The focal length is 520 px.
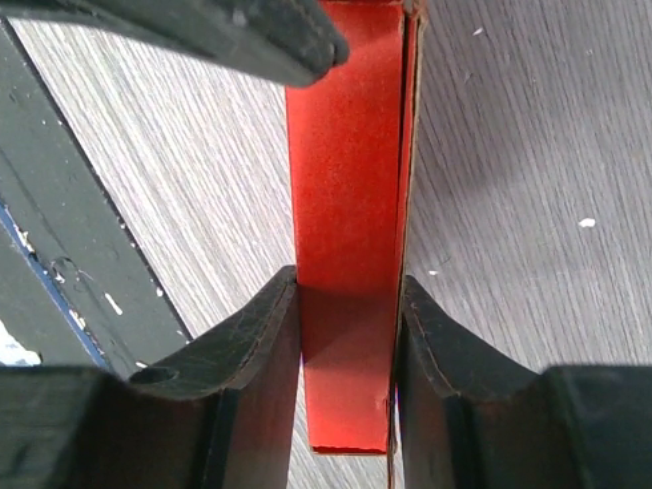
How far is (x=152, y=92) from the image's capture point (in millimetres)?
210

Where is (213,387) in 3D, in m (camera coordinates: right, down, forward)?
(-0.014, 0.018, 0.069)

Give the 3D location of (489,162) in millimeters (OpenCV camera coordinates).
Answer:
(60, -30, 186)

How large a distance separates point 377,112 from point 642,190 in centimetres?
12.7

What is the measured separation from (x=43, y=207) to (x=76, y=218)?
18 mm

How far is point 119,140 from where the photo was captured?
22.5cm

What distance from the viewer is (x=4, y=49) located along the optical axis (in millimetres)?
219

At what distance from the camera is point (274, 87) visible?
0.639 ft

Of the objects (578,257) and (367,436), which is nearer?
(367,436)

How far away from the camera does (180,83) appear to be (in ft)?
0.672

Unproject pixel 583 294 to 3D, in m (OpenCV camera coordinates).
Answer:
(0.101, 0.020, 0.200)

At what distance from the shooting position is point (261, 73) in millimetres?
62

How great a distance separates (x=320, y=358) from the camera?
13.4cm

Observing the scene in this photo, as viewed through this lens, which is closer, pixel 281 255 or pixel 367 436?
pixel 367 436

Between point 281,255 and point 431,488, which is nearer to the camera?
point 431,488

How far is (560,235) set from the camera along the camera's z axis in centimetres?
19.1

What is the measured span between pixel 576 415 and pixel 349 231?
8.4cm

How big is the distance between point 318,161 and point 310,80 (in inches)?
1.72

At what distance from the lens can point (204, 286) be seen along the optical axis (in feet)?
0.820

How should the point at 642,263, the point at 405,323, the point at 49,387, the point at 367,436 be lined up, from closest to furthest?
the point at 49,387 → the point at 405,323 → the point at 367,436 → the point at 642,263

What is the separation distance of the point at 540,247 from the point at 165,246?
164 mm

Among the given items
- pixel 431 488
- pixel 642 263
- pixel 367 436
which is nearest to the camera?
pixel 431 488

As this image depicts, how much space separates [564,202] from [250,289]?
14.0 cm
